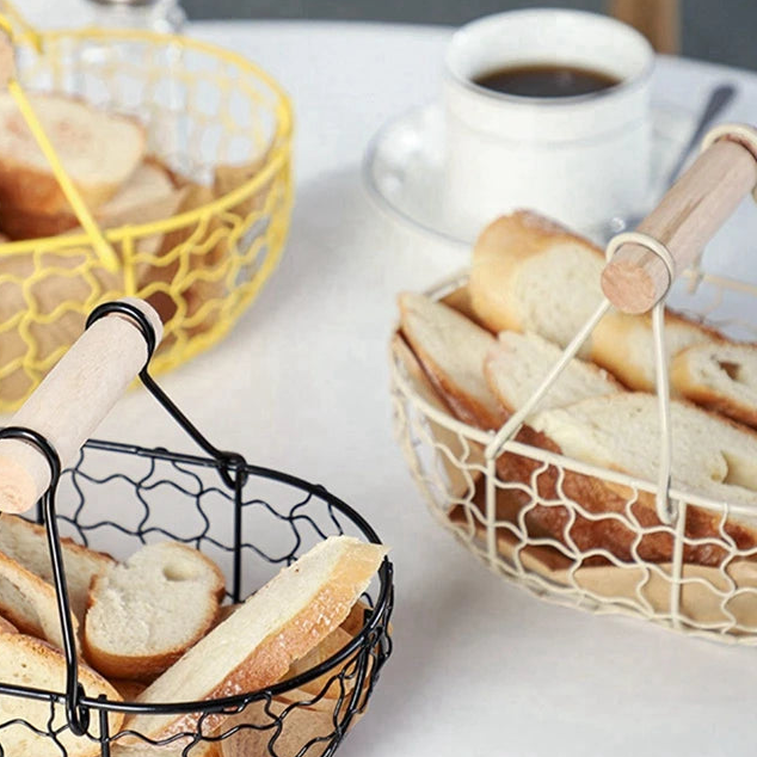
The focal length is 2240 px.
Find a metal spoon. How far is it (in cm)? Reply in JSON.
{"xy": [689, 146], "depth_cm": 95.5}
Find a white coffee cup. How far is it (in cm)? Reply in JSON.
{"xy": [546, 131], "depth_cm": 89.3}
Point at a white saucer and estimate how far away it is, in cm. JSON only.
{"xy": [424, 153], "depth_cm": 97.4}
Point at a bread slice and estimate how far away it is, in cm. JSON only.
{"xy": [18, 148], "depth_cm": 86.7}
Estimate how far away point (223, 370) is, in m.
0.857
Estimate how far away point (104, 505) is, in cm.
78.4
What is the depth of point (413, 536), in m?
0.776
